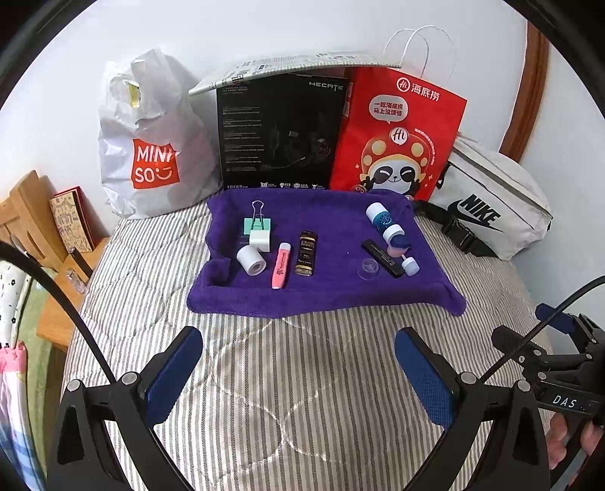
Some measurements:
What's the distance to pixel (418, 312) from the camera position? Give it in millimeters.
I'd estimate 296 millimeters.
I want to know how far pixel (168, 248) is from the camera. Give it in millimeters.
336 millimeters from the camera.
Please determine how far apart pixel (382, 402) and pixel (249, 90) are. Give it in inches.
Best guess: 18.3 inches.
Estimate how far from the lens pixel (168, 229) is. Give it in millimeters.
Approximately 362 millimeters.
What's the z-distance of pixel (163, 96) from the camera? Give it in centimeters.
Depth: 21.4 centimeters.
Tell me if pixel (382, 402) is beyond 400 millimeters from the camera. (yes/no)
no
